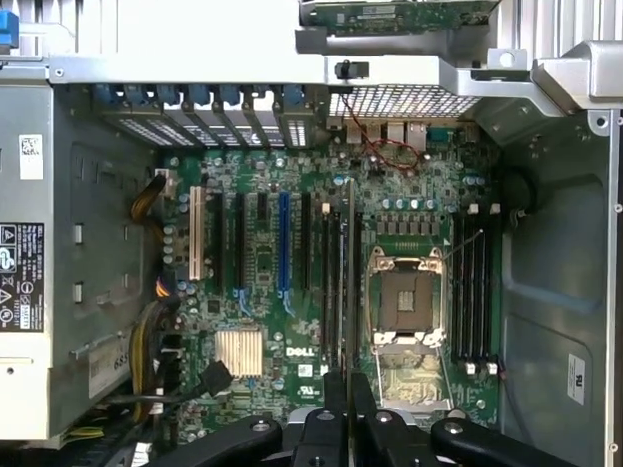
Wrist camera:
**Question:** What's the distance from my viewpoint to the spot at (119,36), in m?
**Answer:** 0.394 meters

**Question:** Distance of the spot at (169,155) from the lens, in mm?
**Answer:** 377 millimeters

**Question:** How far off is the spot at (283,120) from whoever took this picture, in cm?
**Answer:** 28.1 centimeters

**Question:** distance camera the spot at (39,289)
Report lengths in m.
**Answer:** 0.229 meters

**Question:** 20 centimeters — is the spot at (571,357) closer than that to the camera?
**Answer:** no

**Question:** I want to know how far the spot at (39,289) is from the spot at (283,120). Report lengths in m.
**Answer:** 0.187 meters

